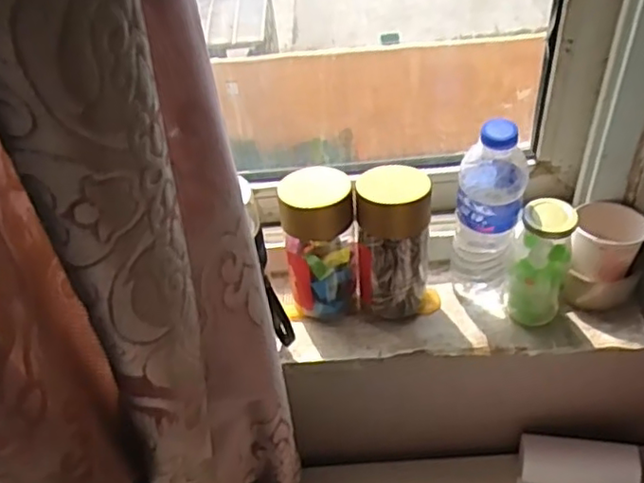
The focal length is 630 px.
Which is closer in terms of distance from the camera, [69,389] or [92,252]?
[92,252]

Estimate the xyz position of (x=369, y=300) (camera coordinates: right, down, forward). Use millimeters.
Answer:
(50, 62, 669)

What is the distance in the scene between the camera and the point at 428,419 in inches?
28.00

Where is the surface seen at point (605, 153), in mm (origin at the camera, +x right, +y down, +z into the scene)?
(284, -88, 635)

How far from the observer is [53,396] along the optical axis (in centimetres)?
49.8

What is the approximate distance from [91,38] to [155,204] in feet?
0.31

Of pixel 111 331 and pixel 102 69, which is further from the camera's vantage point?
pixel 111 331

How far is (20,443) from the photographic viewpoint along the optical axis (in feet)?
1.55

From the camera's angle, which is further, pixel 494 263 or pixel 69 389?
pixel 494 263

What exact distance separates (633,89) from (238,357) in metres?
0.43

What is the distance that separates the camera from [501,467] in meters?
0.74

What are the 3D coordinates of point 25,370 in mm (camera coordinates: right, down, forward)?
(-213, 93, 455)

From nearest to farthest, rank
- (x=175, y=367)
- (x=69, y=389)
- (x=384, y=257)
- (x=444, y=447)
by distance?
(x=175, y=367) → (x=69, y=389) → (x=384, y=257) → (x=444, y=447)

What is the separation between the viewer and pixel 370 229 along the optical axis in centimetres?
62.0

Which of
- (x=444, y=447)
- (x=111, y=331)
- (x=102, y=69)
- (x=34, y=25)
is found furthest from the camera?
(x=444, y=447)

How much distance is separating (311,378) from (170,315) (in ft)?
1.02

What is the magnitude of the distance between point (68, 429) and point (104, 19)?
0.39 metres

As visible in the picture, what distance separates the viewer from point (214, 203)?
1.270 feet

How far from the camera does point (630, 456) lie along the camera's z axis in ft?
2.31

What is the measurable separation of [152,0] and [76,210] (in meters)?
0.11

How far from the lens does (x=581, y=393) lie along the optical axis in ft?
2.27

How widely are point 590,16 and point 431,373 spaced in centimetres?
37.8

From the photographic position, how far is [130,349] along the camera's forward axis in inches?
14.72
